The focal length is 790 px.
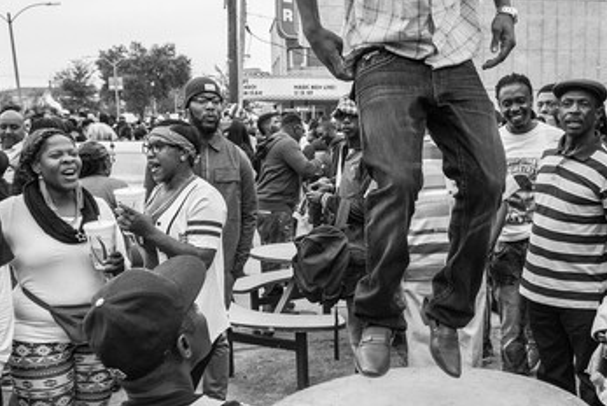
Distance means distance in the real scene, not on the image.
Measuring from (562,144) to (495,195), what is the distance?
6.12 ft

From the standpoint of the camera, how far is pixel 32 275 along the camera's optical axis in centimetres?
393

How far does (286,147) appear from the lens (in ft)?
28.2

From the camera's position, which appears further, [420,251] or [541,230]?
[420,251]

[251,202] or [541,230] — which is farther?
[251,202]

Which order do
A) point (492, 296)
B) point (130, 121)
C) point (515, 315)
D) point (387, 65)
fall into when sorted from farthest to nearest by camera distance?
1. point (130, 121)
2. point (492, 296)
3. point (515, 315)
4. point (387, 65)

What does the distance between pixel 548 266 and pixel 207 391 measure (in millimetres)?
2117

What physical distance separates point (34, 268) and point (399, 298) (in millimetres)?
1888

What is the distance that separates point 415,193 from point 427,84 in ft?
1.29

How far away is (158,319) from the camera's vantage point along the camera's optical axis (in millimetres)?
2042

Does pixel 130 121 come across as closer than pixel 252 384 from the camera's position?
No

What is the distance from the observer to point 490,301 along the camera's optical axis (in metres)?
6.91

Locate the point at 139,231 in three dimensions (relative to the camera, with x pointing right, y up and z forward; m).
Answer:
(-0.83, -0.15, 4.16)

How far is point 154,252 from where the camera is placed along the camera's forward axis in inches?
170

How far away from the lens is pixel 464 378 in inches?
138

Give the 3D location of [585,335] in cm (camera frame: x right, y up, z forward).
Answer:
(158, -74, 426)

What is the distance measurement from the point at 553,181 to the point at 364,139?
1.96 metres

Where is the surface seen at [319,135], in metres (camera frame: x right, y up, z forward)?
(0.35, 1.36, 15.98)

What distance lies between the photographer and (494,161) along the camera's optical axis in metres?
2.85

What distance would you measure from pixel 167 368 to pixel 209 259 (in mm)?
2252

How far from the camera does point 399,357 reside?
252 inches

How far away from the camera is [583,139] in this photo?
4.35 metres

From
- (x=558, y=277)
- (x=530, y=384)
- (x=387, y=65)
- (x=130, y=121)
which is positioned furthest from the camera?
(x=130, y=121)
